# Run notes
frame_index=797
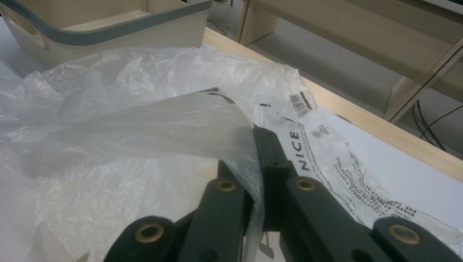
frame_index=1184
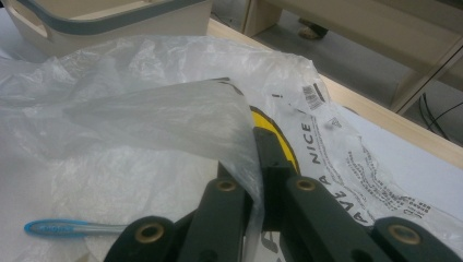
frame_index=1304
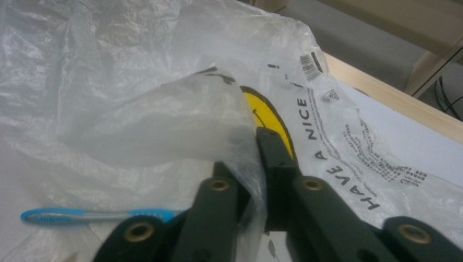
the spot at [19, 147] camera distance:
21.6 centimetres
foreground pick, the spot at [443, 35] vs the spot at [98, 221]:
the spot at [98, 221]
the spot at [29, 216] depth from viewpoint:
18.7 centimetres
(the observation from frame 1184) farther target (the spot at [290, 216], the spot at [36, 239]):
the spot at [36, 239]
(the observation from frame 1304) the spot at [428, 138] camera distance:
32.5 centimetres
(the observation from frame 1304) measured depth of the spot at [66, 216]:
19.0 centimetres
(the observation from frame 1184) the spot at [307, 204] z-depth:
6.2 centimetres
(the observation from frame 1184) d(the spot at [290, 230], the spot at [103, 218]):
19.3 centimetres
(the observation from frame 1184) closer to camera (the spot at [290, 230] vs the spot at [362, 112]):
the spot at [290, 230]
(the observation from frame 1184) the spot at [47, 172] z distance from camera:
22.3 centimetres
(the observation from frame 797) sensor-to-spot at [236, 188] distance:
7.1 centimetres
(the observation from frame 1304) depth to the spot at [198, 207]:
6.1 centimetres
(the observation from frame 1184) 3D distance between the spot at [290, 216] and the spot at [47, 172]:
24.6 centimetres
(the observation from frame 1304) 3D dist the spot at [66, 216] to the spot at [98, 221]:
2.5 centimetres
